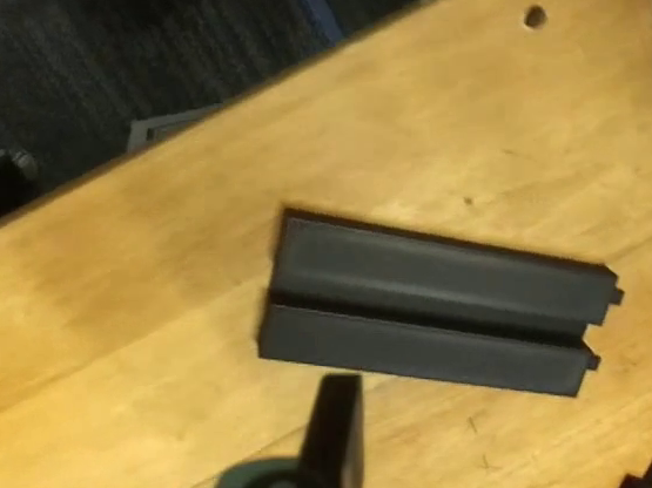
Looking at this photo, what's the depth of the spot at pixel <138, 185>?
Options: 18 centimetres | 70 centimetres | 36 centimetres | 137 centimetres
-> 36 centimetres
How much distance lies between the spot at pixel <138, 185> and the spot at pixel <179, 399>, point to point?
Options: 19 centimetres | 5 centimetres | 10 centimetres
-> 10 centimetres
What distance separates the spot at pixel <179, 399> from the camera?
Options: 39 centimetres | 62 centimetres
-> 39 centimetres
